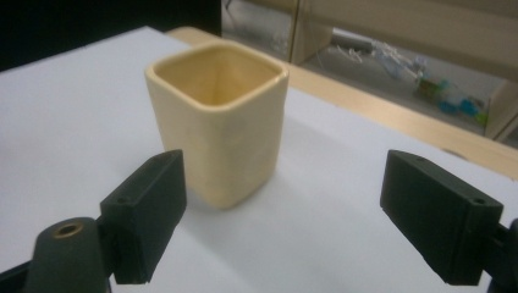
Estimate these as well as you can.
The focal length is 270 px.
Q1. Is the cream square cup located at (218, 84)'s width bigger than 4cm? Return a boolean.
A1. true

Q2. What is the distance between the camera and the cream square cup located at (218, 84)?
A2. 23.8cm

